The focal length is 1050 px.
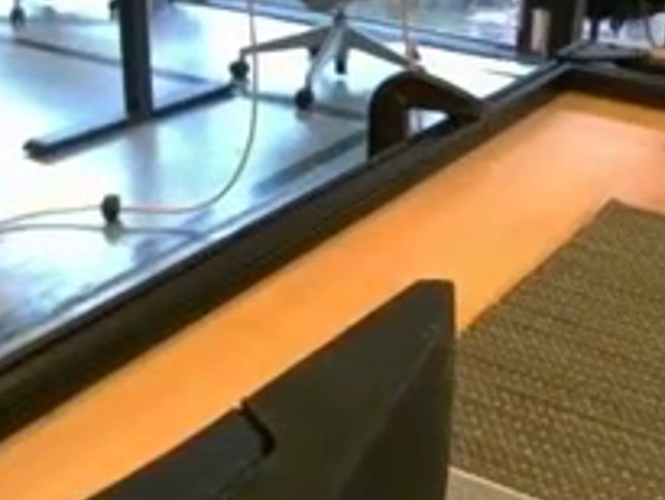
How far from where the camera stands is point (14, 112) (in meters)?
3.22

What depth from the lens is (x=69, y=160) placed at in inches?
113.85

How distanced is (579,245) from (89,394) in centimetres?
26.4

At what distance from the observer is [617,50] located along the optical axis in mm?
831

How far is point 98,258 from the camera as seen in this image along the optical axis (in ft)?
7.87

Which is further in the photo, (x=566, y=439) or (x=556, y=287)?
(x=556, y=287)

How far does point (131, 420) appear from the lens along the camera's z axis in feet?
1.40

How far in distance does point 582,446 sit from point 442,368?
329 millimetres

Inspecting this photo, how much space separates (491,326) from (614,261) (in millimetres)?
98

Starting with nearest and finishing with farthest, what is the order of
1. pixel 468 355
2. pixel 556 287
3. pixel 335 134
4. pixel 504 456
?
pixel 504 456
pixel 468 355
pixel 556 287
pixel 335 134

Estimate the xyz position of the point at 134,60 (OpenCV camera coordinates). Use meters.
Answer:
(-0.564, -0.559, 3.152)

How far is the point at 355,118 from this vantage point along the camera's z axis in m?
3.21

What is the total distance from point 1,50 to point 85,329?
3.50 meters

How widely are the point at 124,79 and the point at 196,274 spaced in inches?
109.56

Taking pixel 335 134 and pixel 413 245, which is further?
pixel 335 134

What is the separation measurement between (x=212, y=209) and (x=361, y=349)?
2.56 meters

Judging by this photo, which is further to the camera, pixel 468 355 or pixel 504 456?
pixel 468 355

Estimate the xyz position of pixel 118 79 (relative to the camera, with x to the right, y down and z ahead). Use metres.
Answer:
(-0.676, -0.556, 3.503)

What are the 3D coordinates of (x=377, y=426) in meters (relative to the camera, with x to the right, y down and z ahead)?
(0.003, 0.012, 0.075)

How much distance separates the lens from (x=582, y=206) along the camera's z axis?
1.995 feet

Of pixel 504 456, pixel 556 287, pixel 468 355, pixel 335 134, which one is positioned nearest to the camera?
pixel 504 456

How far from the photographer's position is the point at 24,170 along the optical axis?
282.0cm

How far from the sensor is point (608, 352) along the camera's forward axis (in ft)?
1.53
